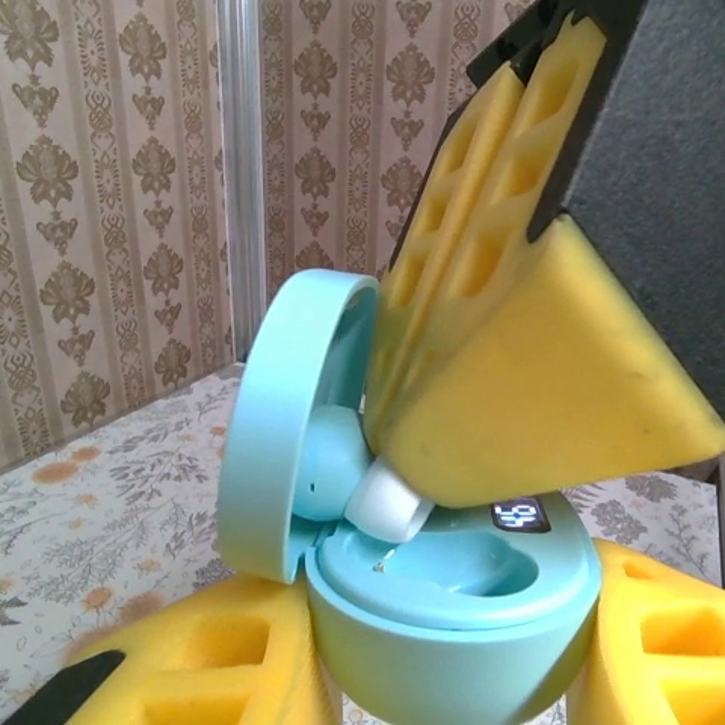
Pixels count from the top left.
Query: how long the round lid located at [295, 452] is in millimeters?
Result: 41 mm
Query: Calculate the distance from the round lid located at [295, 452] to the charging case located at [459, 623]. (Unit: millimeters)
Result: 27 mm
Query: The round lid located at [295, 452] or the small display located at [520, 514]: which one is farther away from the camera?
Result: The small display
